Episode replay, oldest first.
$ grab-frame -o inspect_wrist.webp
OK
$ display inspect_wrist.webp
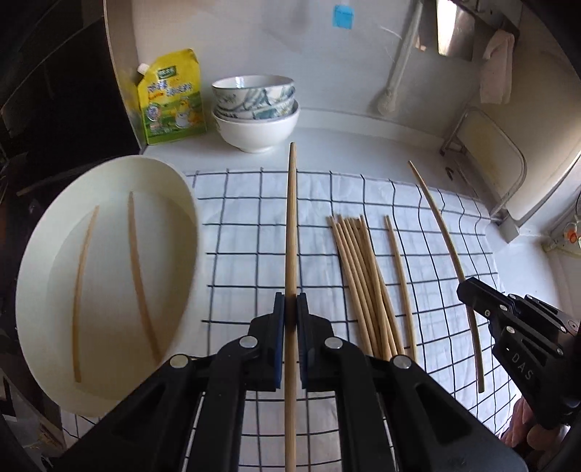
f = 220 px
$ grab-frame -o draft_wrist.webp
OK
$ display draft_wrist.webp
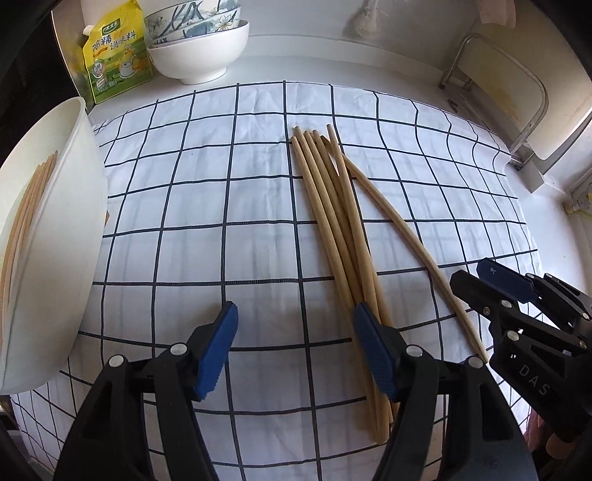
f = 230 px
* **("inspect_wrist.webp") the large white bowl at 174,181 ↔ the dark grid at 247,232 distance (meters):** 0.104
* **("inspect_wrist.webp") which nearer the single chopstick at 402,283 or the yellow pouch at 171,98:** single chopstick
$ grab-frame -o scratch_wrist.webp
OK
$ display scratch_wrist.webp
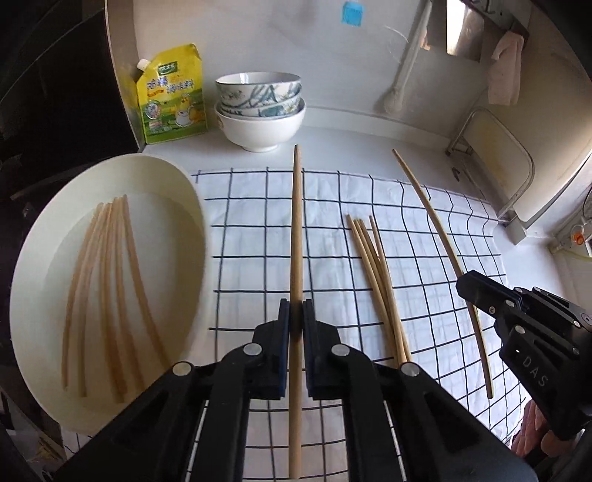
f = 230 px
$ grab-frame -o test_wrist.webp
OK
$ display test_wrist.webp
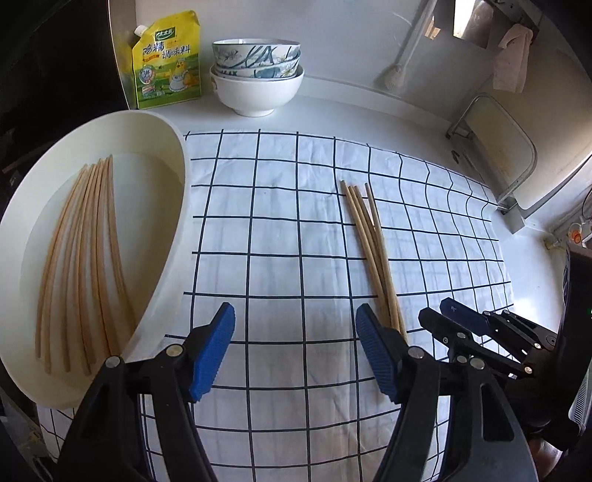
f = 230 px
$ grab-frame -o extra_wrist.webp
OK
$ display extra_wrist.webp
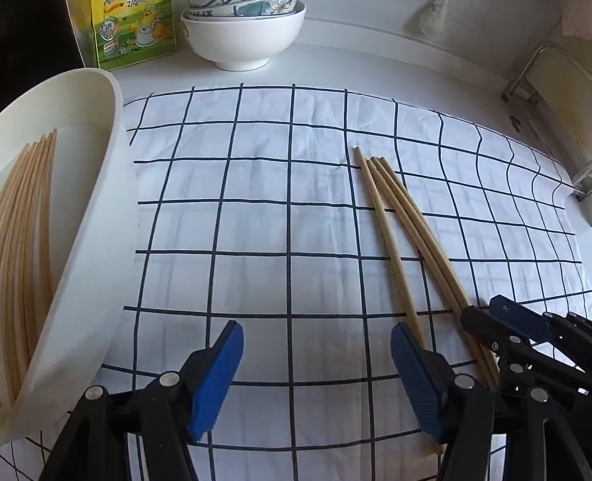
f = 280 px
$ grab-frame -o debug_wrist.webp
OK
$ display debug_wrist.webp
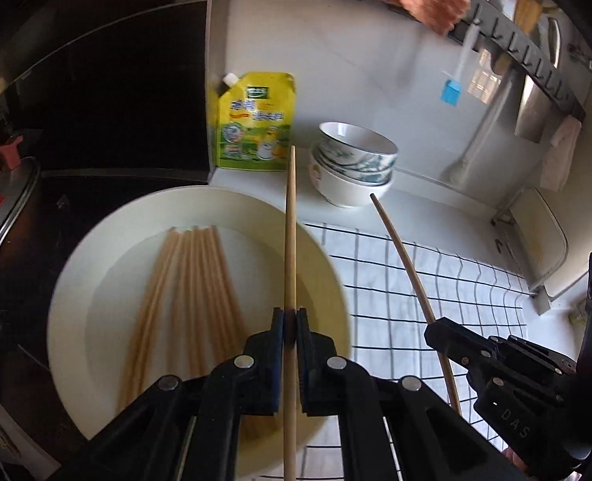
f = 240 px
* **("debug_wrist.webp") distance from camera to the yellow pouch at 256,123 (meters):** 0.367
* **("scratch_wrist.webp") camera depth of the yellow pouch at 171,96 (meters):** 0.282
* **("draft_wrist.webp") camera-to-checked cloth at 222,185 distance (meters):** 0.156
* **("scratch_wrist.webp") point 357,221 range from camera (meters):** 0.278
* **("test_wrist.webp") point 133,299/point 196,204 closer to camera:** point 133,299
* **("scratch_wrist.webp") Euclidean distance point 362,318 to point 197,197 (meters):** 0.194
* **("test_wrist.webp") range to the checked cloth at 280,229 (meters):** 0.219
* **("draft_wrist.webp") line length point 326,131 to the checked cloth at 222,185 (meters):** 0.107
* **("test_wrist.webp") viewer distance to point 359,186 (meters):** 0.262
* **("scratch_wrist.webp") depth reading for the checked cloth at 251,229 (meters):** 0.255
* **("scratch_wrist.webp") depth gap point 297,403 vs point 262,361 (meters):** 0.030
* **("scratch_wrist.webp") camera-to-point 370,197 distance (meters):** 0.290
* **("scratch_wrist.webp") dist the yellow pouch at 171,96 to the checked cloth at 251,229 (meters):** 0.293
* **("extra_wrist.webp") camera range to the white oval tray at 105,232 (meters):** 0.101
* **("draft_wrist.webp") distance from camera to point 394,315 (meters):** 0.130
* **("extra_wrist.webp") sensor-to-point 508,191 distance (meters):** 0.228
